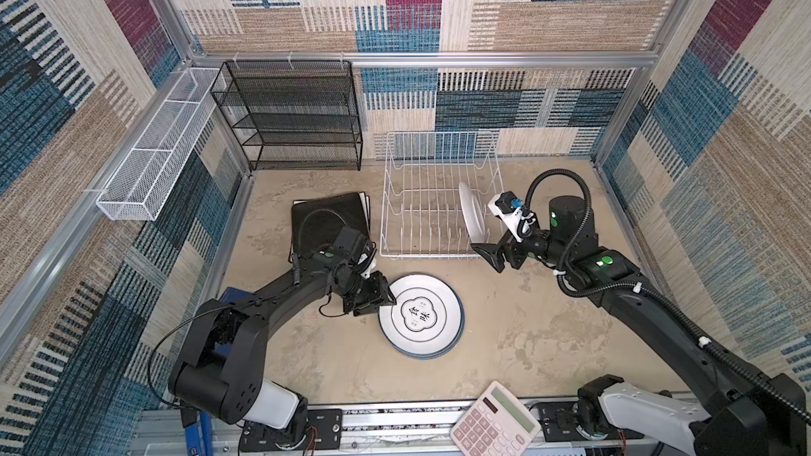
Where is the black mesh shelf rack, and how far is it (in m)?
(270, 109), 1.107 m
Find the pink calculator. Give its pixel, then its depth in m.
(499, 436), 0.721 m
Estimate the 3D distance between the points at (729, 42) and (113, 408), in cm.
141.1
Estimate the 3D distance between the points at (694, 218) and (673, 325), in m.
0.514
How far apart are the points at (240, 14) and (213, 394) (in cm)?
81.7
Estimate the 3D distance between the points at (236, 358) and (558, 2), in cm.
96.4
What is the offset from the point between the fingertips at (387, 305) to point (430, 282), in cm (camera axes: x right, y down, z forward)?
10.3, -4.4, 5.0
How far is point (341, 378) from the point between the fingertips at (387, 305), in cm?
18.3
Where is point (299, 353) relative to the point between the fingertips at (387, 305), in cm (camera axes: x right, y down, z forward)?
-20.1, 10.6, -1.6
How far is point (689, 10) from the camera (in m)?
0.858
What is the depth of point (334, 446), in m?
0.728
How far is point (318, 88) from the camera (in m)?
1.046
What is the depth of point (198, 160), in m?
0.999
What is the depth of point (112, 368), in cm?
70.4
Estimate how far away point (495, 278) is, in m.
0.959
